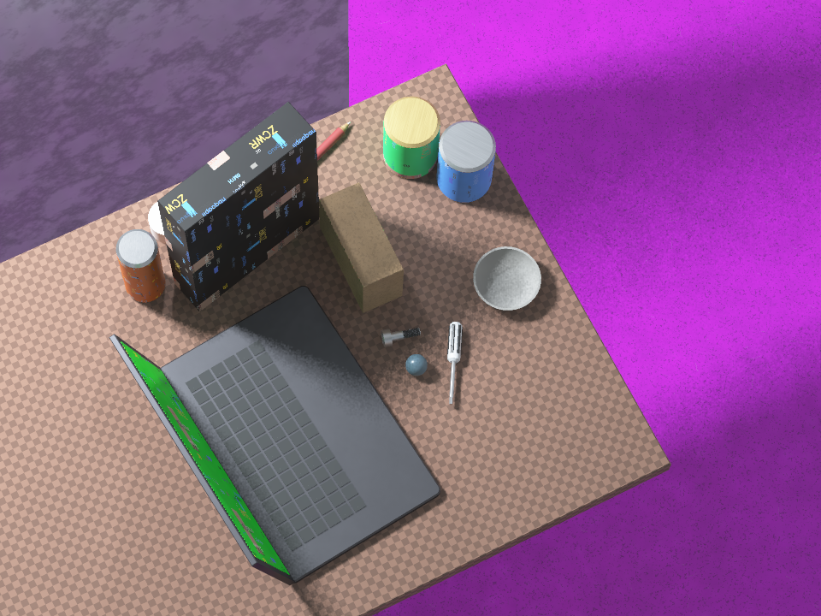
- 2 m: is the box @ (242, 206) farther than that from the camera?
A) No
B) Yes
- B) Yes
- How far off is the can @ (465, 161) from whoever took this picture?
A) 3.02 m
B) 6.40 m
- A) 3.02 m
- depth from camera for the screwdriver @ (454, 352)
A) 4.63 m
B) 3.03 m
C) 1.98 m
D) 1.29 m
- B) 3.03 m
